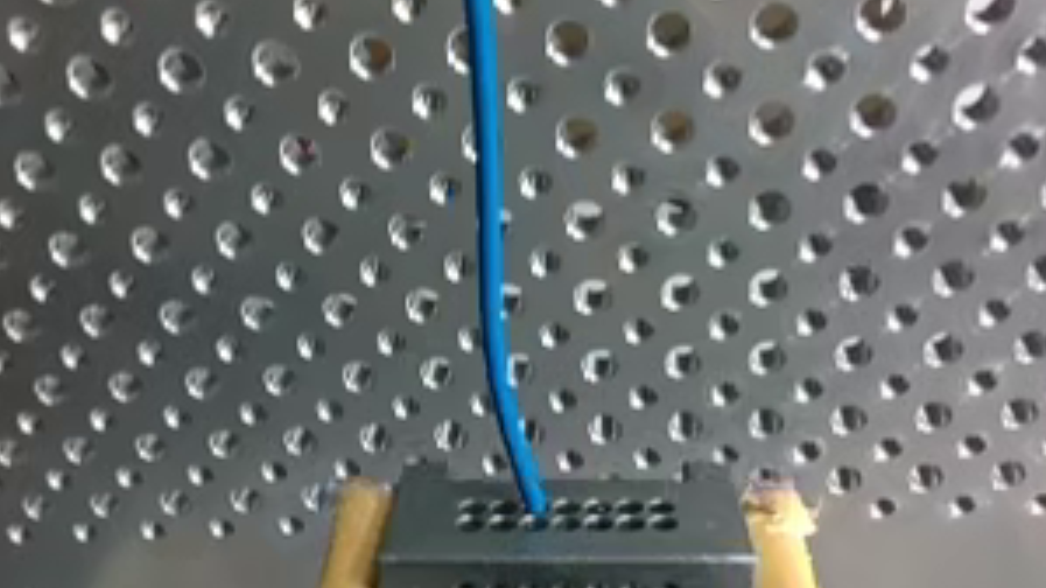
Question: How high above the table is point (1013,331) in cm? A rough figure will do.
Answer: 0

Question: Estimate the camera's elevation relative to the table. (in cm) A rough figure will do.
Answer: 21

